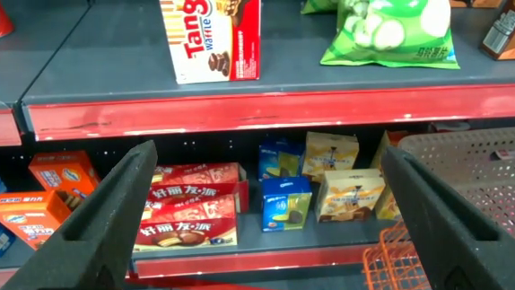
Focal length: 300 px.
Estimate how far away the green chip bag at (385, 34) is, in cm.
34.2
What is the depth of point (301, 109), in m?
0.315
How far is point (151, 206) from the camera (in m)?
0.550
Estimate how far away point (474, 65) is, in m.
0.346
